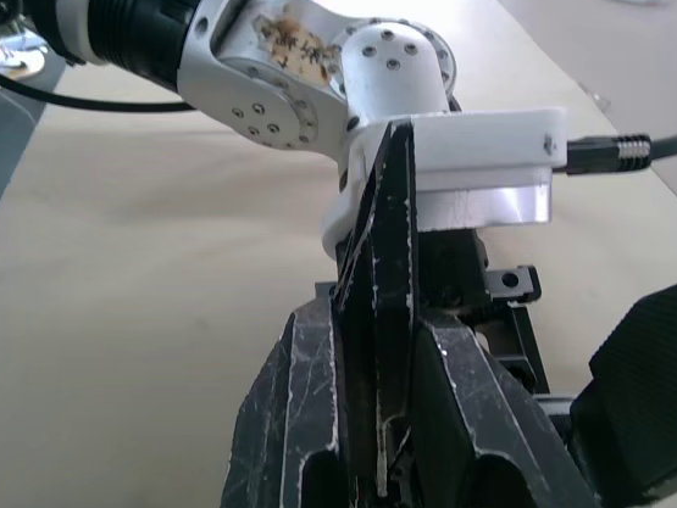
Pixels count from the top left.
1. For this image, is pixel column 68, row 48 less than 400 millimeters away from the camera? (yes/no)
Yes
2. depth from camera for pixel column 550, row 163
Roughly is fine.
Roughly 126 millimeters
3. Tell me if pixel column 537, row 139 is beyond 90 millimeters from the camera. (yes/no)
Yes
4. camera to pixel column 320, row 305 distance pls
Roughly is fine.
Roughly 86 millimeters
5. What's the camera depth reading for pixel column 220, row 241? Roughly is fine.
Roughly 246 millimeters
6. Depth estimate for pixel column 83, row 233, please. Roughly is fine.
Roughly 245 millimeters
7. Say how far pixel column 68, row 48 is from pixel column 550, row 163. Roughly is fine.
Roughly 214 millimeters
